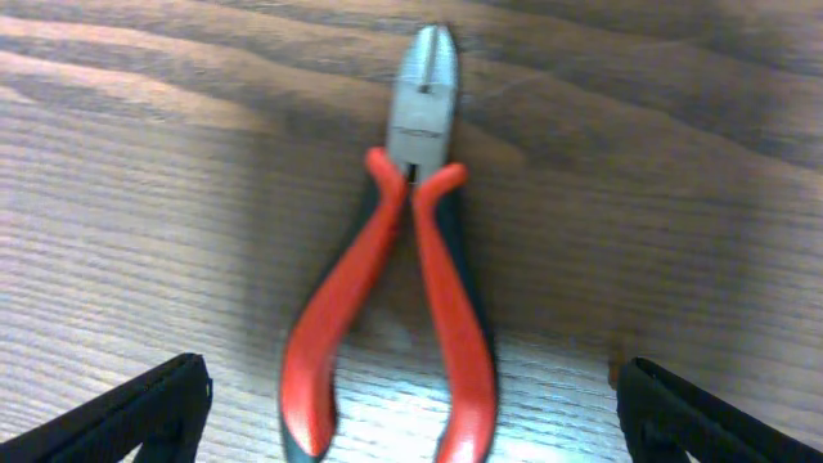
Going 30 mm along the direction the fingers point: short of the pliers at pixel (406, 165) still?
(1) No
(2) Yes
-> (1)
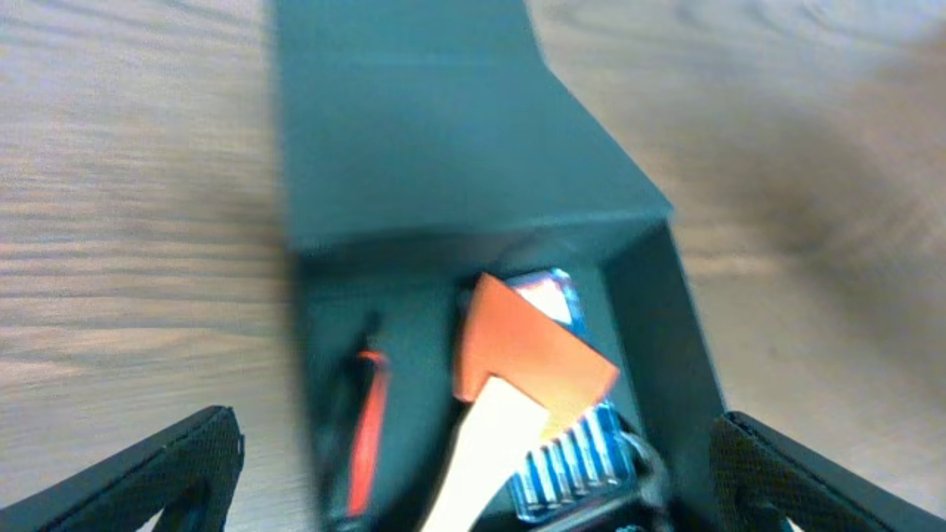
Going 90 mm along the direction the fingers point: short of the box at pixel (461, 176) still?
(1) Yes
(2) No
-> (1)
